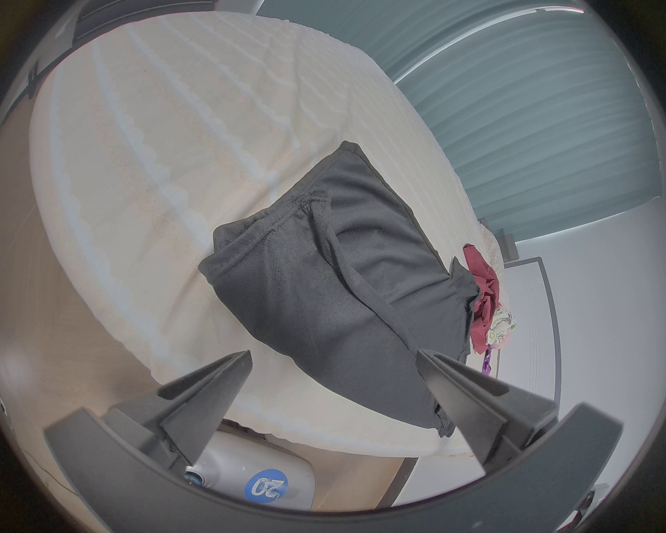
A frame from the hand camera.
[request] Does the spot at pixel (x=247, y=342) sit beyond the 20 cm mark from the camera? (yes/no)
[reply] No
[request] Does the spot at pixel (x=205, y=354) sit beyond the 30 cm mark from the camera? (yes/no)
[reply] No
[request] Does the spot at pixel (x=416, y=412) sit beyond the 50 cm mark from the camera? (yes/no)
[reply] No
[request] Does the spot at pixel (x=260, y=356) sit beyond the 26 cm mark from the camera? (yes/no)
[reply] No
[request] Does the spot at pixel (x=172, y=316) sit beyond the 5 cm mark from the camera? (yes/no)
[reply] Yes
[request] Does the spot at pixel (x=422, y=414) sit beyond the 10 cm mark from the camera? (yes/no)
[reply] Yes
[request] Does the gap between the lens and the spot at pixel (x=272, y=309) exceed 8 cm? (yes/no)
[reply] Yes
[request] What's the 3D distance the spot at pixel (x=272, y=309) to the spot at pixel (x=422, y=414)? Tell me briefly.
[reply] Around 32 cm.
